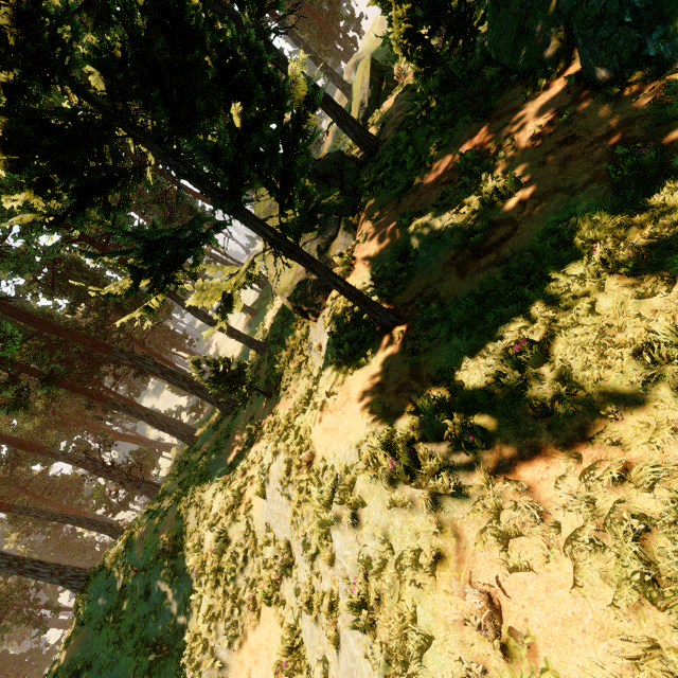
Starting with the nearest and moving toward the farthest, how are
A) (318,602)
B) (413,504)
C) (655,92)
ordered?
1. (413,504)
2. (655,92)
3. (318,602)

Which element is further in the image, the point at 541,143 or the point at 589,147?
the point at 541,143

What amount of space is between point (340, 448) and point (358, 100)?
2243 cm

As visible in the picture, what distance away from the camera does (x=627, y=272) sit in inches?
143

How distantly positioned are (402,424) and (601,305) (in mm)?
2691

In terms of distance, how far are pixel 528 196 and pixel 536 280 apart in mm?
1955

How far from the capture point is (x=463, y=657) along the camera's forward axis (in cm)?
275

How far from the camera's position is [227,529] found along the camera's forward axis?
10.3 metres

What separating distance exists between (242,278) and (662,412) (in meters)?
6.10

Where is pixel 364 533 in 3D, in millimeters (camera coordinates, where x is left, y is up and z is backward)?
(-307, -2296, -4004)

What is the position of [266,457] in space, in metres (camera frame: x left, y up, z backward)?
(2.02, -3.29, -9.44)

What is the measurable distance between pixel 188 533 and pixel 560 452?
1435 cm

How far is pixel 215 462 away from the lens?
15.4 meters

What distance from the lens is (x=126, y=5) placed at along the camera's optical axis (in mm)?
4062

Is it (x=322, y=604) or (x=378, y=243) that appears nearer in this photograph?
(x=322, y=604)

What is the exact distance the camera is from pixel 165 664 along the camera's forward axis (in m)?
11.8

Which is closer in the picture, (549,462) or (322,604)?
(549,462)

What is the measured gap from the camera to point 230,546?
9.88 m

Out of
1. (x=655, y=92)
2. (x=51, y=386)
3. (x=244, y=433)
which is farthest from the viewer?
(x=51, y=386)

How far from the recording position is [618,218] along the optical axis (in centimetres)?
408

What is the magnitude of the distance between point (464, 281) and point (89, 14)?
512 inches

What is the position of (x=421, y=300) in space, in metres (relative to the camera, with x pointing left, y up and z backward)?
(-1.63, 0.77, -6.74)

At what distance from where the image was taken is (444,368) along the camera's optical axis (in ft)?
17.4
